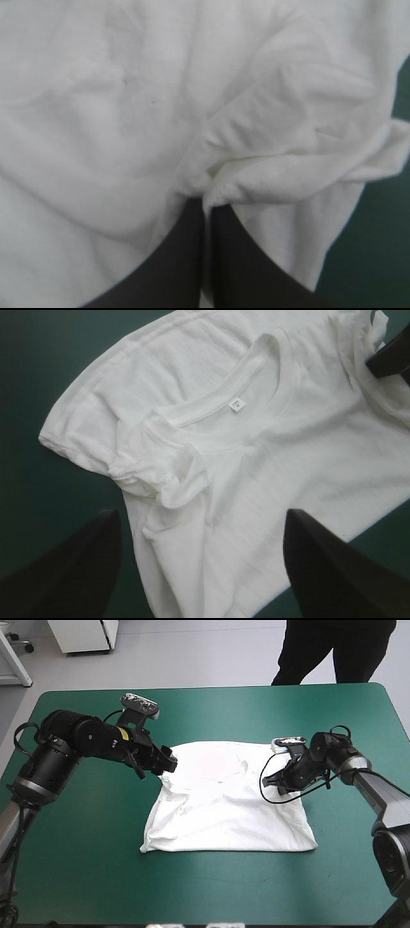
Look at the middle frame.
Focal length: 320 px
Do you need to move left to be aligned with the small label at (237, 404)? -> no
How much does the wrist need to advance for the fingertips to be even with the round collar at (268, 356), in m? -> around 0.295m
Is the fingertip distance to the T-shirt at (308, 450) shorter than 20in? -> yes
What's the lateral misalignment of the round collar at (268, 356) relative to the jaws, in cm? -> 8.1cm right
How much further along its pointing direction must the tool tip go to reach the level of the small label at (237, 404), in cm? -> around 26.0cm
